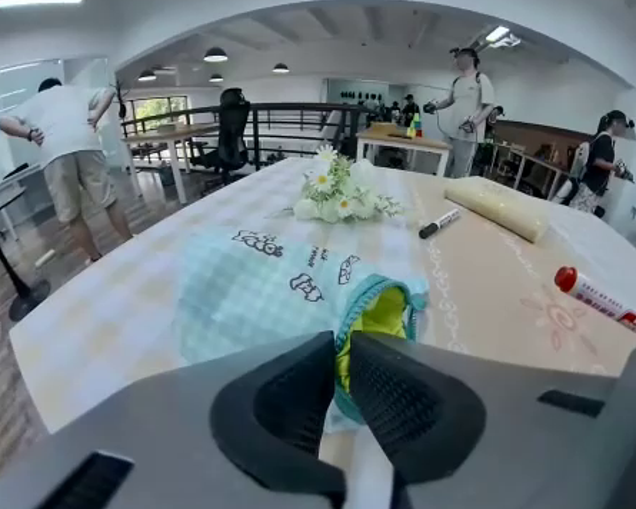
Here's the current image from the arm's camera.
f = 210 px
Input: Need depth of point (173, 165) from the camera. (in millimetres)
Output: around 1858 millimetres
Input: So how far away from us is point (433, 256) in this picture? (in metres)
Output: around 0.273 metres
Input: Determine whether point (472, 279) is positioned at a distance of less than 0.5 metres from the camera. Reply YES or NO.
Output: YES
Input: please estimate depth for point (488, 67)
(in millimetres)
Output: around 2723 millimetres
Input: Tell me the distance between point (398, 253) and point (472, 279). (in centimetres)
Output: around 10.2 centimetres
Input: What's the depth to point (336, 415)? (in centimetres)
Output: around 12.9 centimetres
